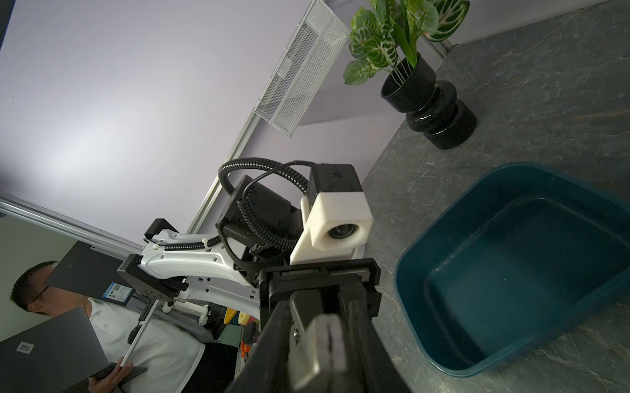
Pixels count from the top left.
**Quick sanity check: the point at (442,269) more than 16 cm out from the camera?**
Yes.

**How far back from the lens is the point at (122,270)?**
34.6 cm.

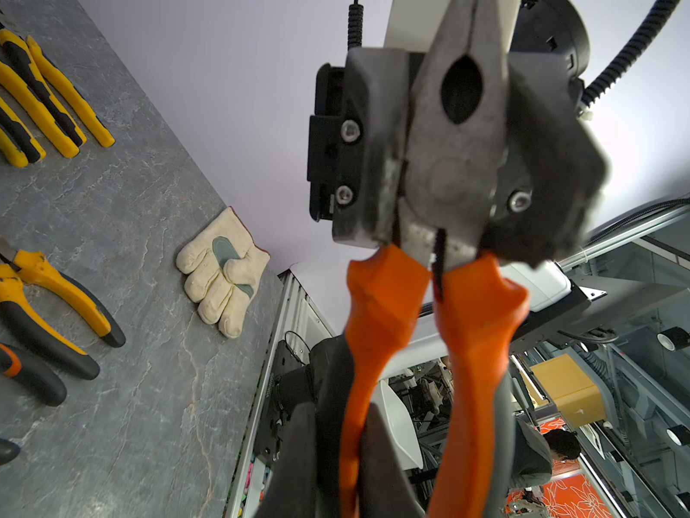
**Quick sanity check: the point at (14,254) more than 50 cm out from the camera?**
No.

**How far back from the lens is the point at (304,399)?**
42.9 cm.

